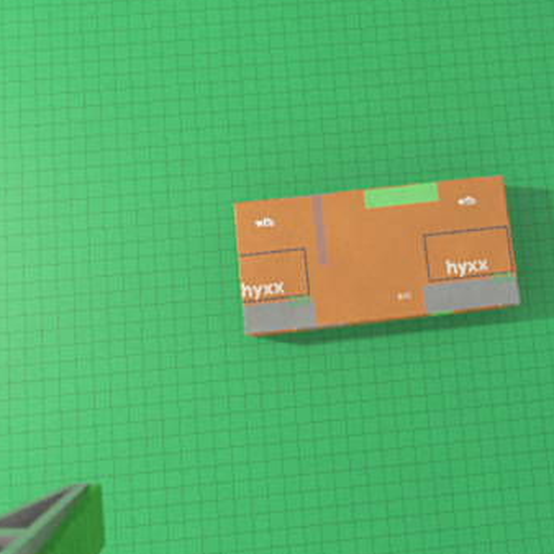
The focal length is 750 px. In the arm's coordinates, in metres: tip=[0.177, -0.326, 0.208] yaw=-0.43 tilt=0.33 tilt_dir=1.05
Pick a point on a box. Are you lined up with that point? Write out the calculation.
Box: pixel (374, 256)
Spot straight below the gripper: (366, 412)
Gap right in the image ≈ 0.004 m
Gap up in the image ≈ 0.079 m
Image right, in the arm's axes = (cos(yaw), sin(yaw)) = (cos(-0.43), sin(-0.43)) = (0.909, -0.417)
Image up, in the arm's axes = (-sin(yaw), cos(yaw)) = (0.417, 0.909)
Move = gap right × image right + gap up × image up = 0.004 × (0.909, -0.417) + 0.079 × (0.417, 0.909) = (0.037, 0.070) m
Target = tip + move = (0.177, -0.326) + (0.037, 0.070) = (0.214, -0.256) m
Length of the move = √(0.037² + 0.070²) = 0.079 m
Lined up (within 0.02 m)? 0.079 ≥ 0.02, so no
